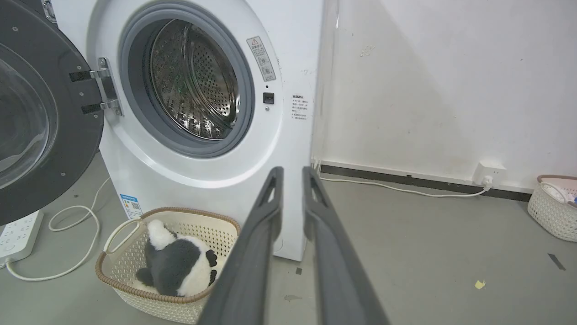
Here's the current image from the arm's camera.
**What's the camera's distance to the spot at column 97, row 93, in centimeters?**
Depth: 51.1cm.

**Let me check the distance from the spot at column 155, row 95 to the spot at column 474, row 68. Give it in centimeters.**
They're about 104.0cm apart.

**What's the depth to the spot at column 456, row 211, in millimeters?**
I'd say 882mm.

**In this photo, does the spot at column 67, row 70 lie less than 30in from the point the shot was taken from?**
Yes

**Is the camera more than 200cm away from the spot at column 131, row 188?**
No

